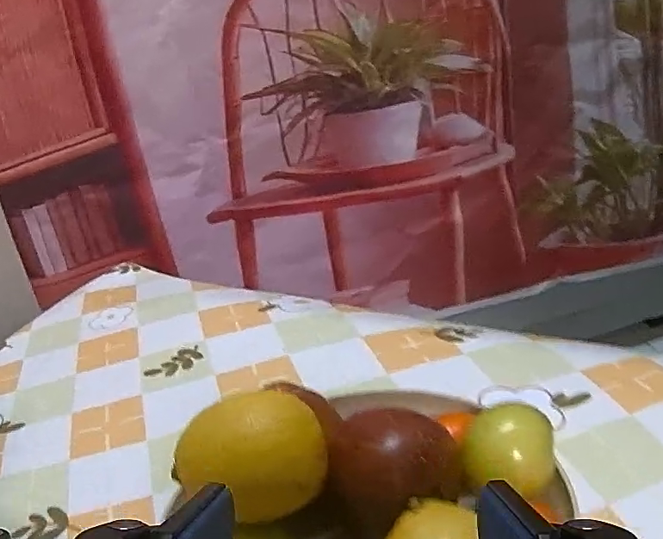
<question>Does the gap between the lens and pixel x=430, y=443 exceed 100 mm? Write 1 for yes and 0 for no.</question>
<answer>1</answer>
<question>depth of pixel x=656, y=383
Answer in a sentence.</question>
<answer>The depth is 361 mm.</answer>
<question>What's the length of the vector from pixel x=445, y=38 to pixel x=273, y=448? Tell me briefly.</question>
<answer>Close to 755 mm.</answer>
